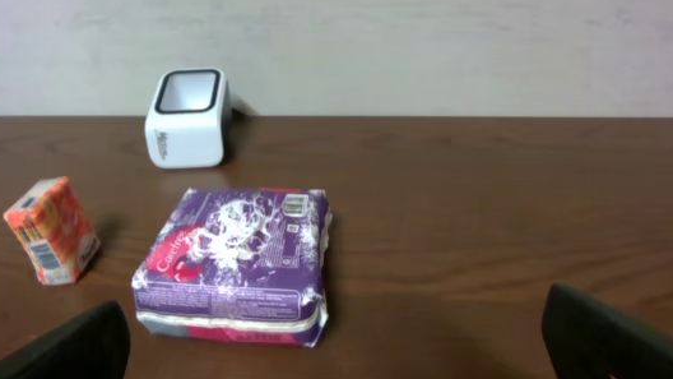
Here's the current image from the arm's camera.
**Question:** Placing a thin print of this photo face down on a lightbox and looking down through the paper, which side would the white scanner appear on: right or left?
**Answer:** Right.

**Question:** Moving sideways, through which edge could the white scanner leave the frame after the shorter trip: right or left?
**Answer:** Left.

